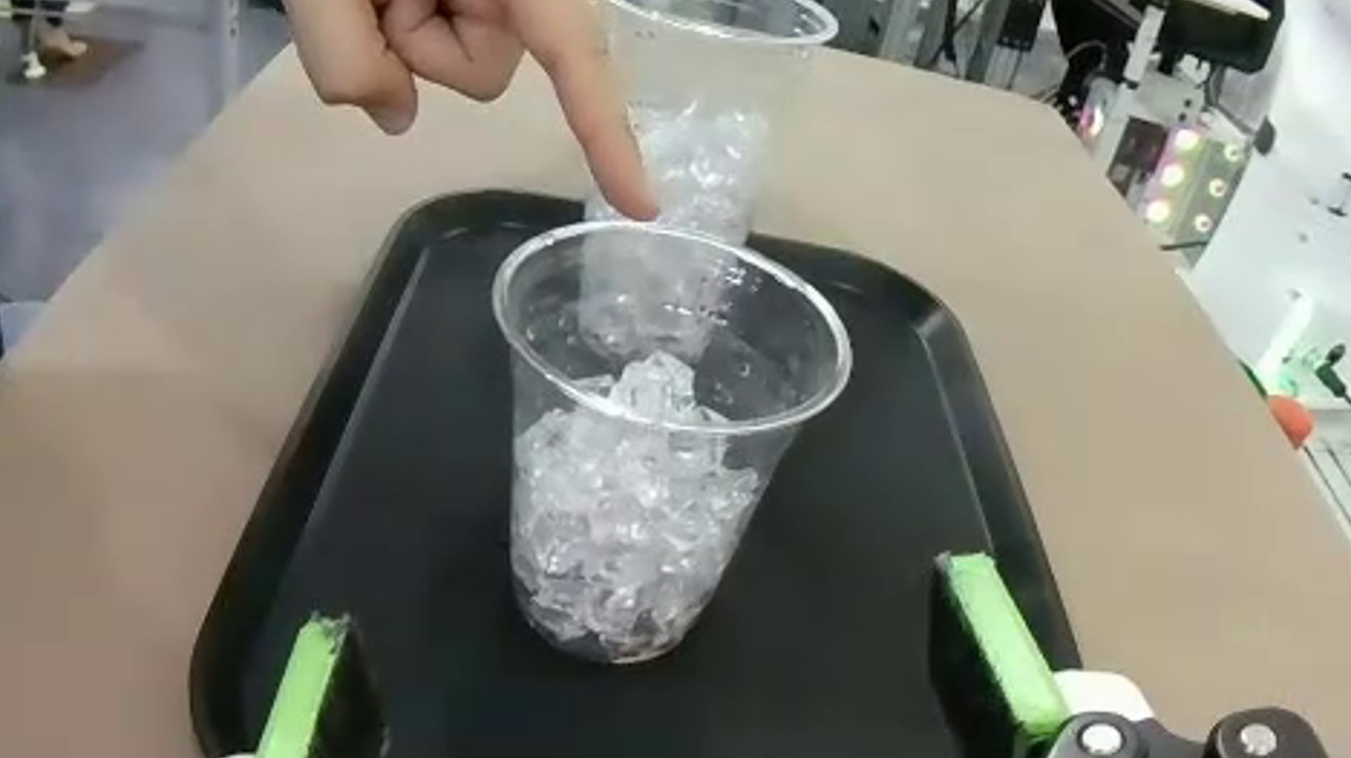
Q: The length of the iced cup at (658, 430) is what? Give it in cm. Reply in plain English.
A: End to end, the iced cup at (658, 430) spans about 11.3 centimetres.
